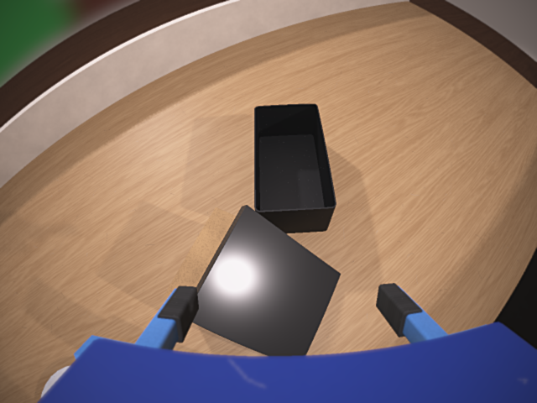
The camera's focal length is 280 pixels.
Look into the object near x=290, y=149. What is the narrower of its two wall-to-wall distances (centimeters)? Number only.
8.9

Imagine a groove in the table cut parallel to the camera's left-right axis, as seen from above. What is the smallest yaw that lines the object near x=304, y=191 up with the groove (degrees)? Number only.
88

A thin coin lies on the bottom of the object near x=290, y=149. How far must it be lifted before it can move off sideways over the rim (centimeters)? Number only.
6.7

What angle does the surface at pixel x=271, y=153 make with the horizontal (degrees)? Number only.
0

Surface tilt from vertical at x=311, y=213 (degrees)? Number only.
1

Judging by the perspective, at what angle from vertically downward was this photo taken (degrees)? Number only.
28

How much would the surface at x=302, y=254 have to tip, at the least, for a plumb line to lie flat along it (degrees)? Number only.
52

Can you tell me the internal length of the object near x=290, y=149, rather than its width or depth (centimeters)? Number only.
16.7

